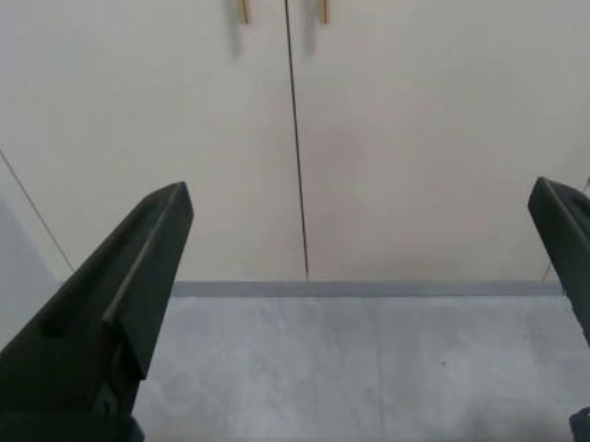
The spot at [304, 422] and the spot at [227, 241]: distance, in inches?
12.1 in
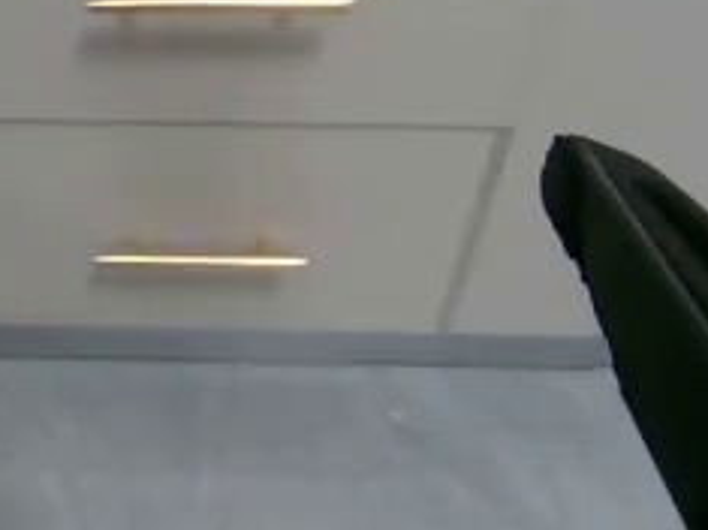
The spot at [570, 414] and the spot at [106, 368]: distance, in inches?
15.2 in
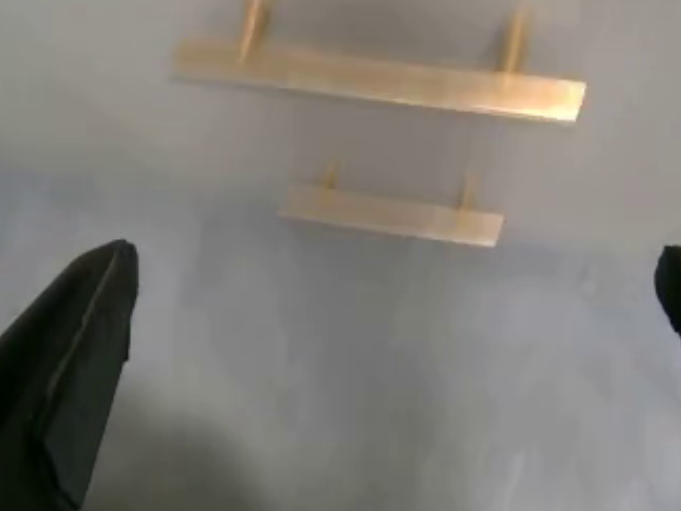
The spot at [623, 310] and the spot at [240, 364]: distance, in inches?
14.0 in
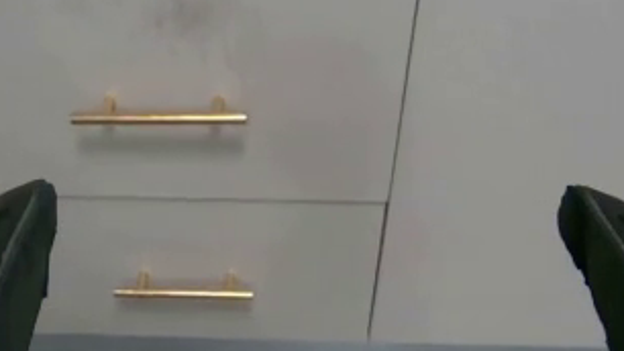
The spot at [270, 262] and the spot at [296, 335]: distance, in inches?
6.0 in
